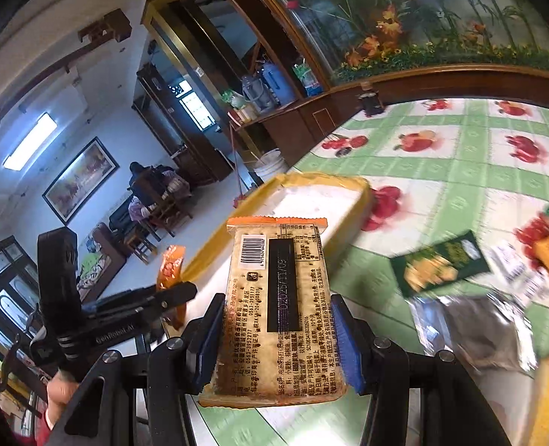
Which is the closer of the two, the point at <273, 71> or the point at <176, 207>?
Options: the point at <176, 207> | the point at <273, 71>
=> the point at <273, 71>
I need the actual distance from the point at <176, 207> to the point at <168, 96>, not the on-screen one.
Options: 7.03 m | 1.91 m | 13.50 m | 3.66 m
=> 1.91 m
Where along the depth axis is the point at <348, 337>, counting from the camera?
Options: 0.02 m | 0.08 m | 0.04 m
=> 0.08 m
